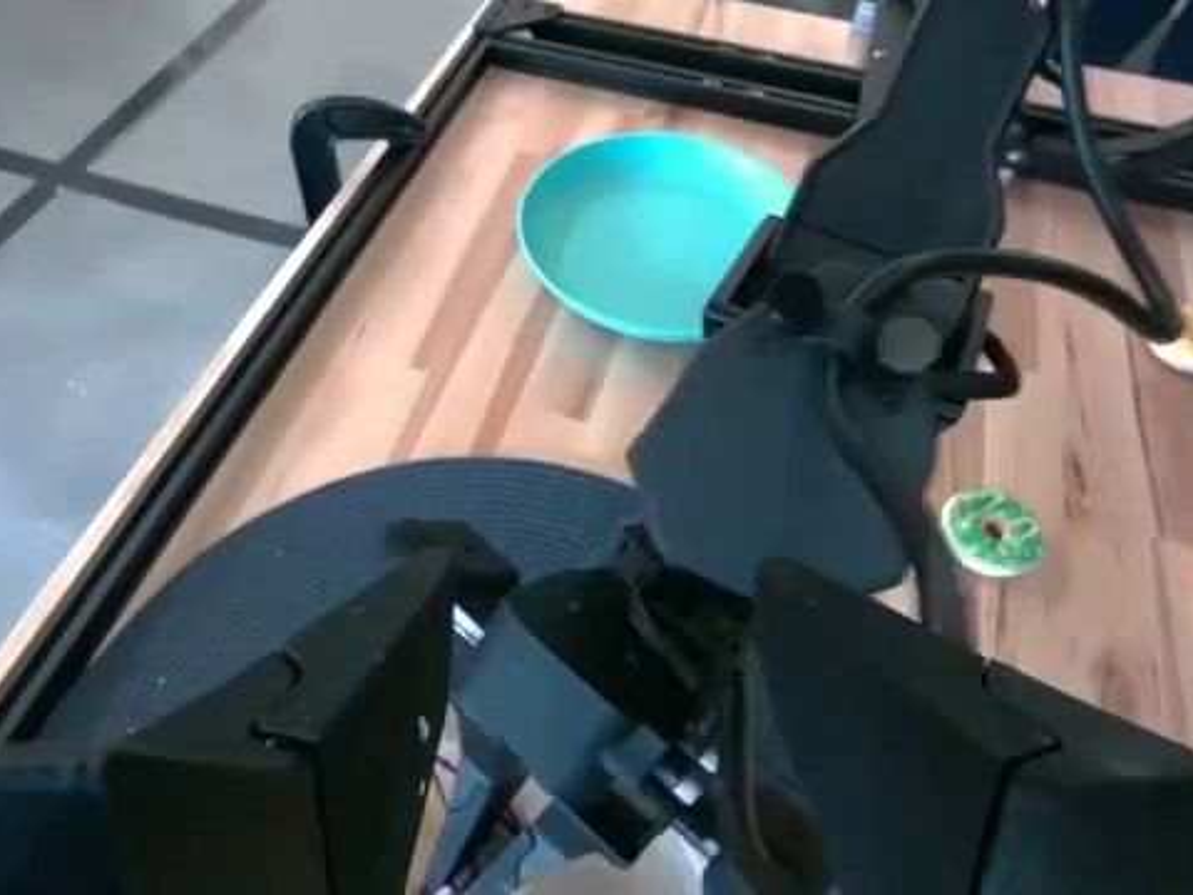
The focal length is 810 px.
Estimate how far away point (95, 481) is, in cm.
146.1
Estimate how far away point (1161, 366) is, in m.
0.517
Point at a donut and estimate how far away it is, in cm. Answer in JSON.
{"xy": [987, 523], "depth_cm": 42.6}
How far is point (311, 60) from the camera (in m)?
2.279
